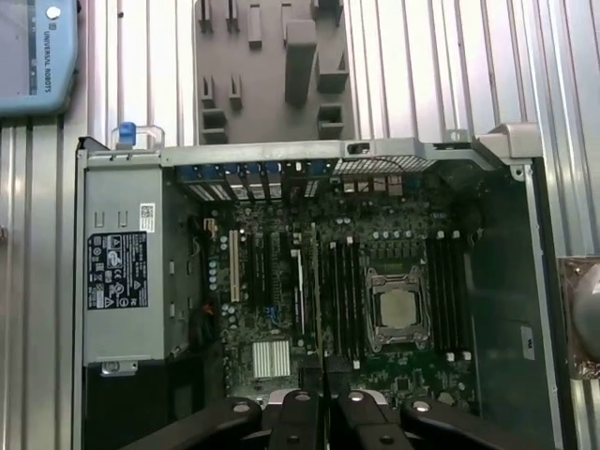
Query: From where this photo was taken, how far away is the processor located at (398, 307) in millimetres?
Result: About 455 millimeters.
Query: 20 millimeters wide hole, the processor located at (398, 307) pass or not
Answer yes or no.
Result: No.
